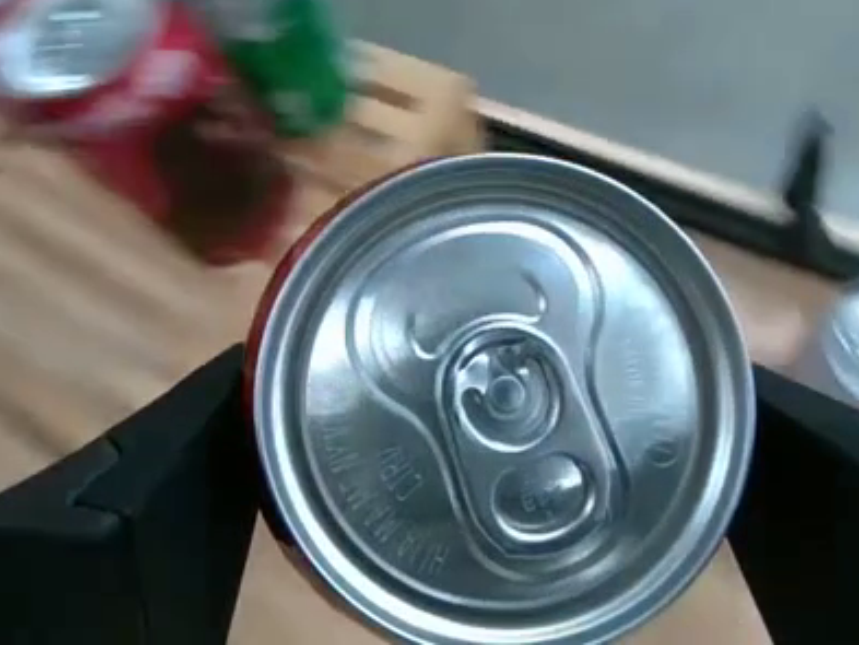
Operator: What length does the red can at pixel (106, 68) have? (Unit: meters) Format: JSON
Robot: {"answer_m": 0.123}
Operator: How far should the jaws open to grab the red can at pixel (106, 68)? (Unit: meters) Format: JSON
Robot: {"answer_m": 0.063}
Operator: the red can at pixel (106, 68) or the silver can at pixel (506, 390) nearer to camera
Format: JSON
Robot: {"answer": "silver can"}
